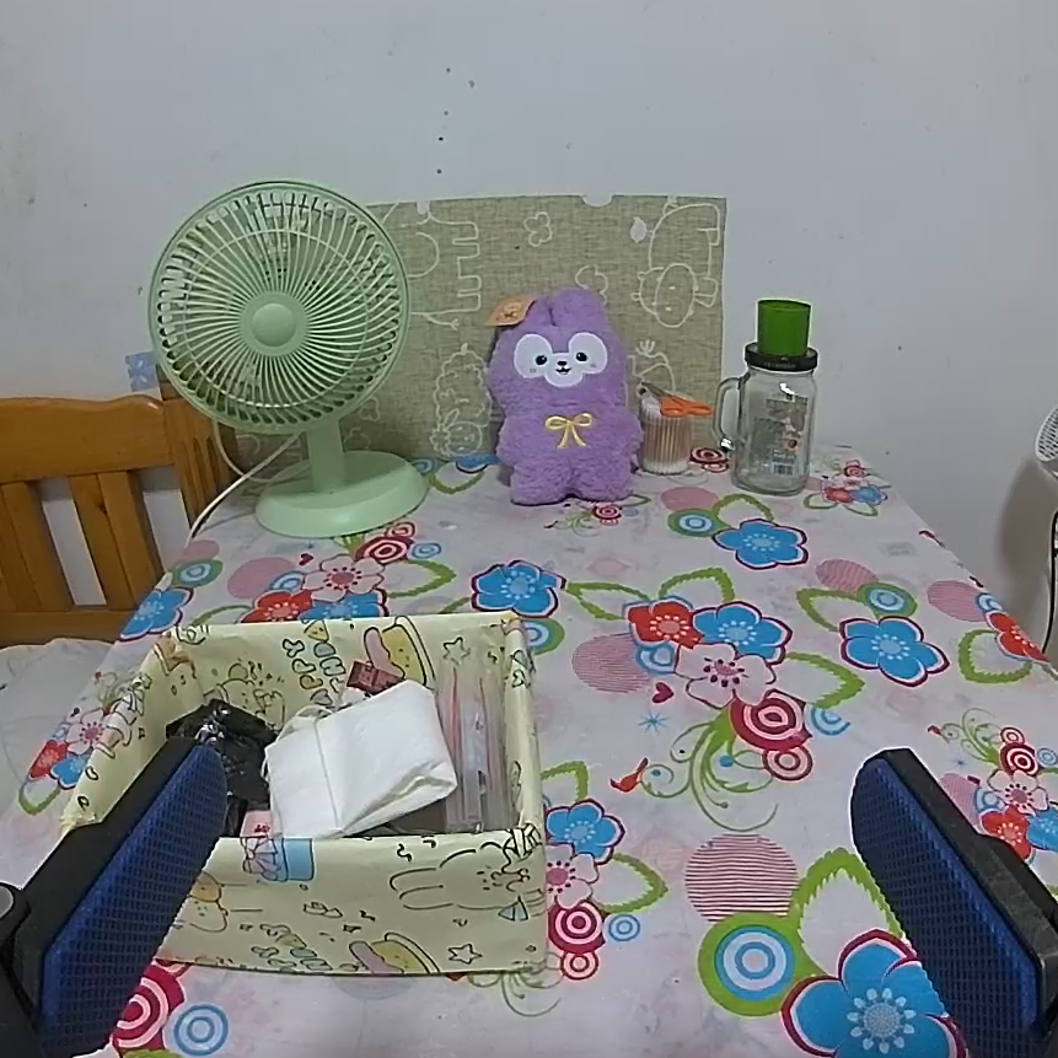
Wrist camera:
Would a robot be mistaken if it reported that the purple plush toy appears left of the green desk fan in the camera image? Return JSON. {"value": "yes"}
In image coordinates where x increases rightward, what sign, negative or positive, does the horizontal displacement from the green desk fan to the green lid have? Return JSON. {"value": "positive"}
Which of the green lid or the purple plush toy does not have the other one to its right, from the camera's view? Return JSON. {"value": "the green lid"}
